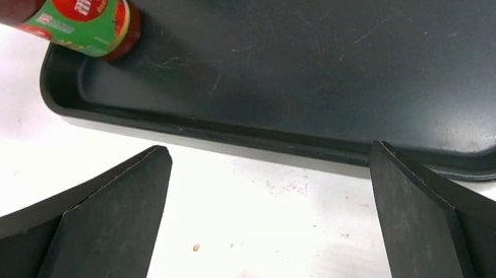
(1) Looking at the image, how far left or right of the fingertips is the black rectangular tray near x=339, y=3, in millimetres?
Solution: right: 43 millimetres
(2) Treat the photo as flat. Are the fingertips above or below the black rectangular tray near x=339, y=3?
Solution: below
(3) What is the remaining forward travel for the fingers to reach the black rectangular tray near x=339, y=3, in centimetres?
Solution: 13.3 centimetres
